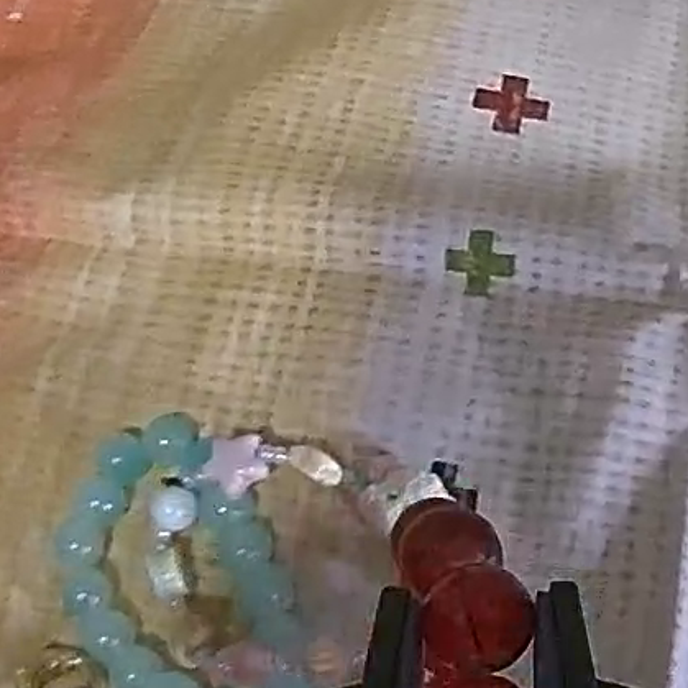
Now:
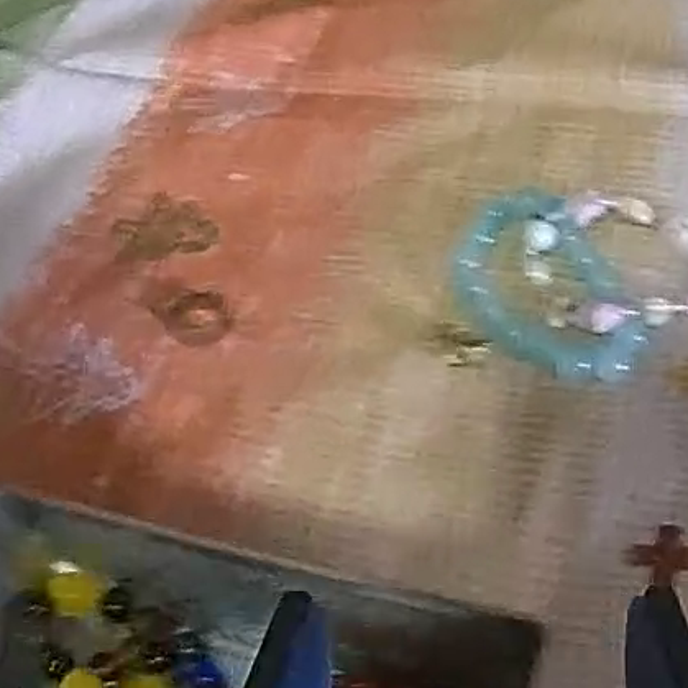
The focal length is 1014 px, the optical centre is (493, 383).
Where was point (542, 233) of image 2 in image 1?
[176, 507]
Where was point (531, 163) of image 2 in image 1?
[183, 364]
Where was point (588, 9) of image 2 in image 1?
[301, 84]
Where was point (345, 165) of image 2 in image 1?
out of view
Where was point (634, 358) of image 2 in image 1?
out of view
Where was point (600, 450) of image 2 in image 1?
out of view
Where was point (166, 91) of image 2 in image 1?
out of view
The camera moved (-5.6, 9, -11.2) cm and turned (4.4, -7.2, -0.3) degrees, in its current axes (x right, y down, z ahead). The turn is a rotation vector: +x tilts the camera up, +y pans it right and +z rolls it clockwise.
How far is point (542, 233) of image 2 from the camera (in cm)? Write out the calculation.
Match in image 1: (176, 507)
Lens distortion: too large to triangulate
Depth by eye ≈ 32.8 cm
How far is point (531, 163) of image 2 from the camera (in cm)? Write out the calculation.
Match in image 1: (183, 364)
Lens distortion: too large to triangulate
Depth by eye ≈ 34.9 cm
